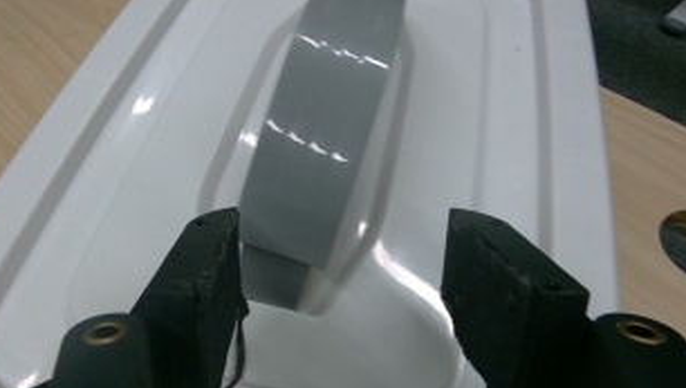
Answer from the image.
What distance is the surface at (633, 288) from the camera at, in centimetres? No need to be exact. About 27 cm.
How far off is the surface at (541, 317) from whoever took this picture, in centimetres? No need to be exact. Close to 7 cm.
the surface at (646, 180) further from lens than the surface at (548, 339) Yes
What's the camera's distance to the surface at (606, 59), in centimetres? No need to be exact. The depth is 138 cm.
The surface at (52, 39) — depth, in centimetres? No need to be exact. I'd say 37 cm.
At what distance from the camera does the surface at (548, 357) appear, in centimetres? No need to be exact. Roughly 7 cm.
